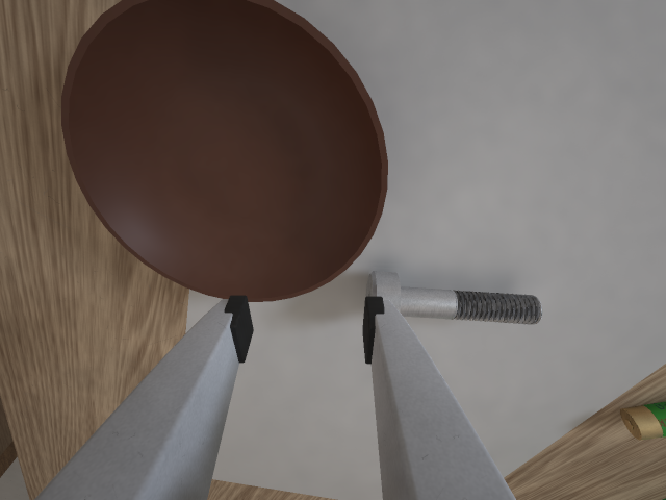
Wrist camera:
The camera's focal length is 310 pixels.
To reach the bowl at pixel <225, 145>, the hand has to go left.
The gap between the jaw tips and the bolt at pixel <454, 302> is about 11.7 cm.
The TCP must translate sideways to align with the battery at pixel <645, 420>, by 28.9 cm to the right.
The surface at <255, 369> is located 18.9 cm from the end effector's fingertips.
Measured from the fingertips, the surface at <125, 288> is 18.3 cm away.
